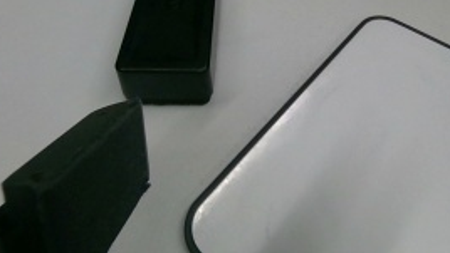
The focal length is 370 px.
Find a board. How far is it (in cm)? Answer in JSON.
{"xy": [390, 168], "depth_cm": 19.0}
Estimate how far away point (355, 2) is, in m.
0.284
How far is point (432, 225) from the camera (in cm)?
17.2
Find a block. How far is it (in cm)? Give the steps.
Pixel: (170, 17)
Edges: (128, 23), (212, 26)
Apparent span = √((212 - 128)² + (26 - 23)²) = 84 px
True span ≈ 4.8 cm
Distance = focal length × true span / apparent span = 370 × 4.8 / 84 = 21.1 cm
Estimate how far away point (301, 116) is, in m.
0.206
